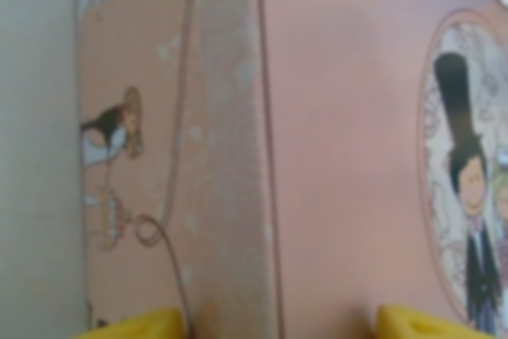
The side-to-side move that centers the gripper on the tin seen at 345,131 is 1.5 cm to the right.
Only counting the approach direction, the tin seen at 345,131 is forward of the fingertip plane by 2.2 cm.
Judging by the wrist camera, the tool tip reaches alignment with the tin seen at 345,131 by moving up.
